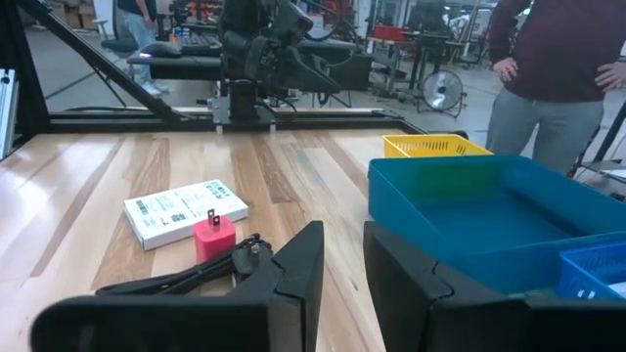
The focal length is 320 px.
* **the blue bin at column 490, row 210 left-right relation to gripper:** right
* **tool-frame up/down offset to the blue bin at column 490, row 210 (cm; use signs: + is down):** 14.4
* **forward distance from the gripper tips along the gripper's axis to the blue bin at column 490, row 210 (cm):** 30.6
